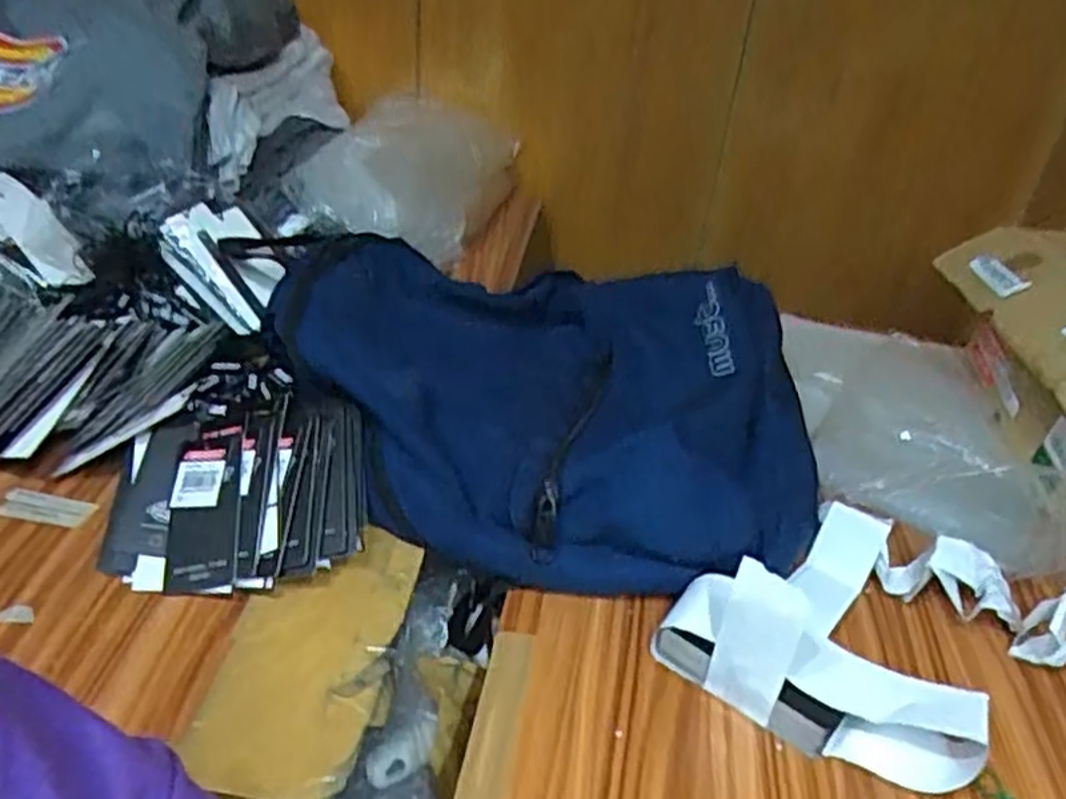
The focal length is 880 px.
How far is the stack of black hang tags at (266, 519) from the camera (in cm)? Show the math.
Endpoints: (108, 515), (366, 515)
Physical size: about 17.4 cm
Apparent size = 366 - 108 = 258 px
Distance from the camera = focal length * physical size / apparent size = 880 * 17.4 / 258 = 59.3 cm
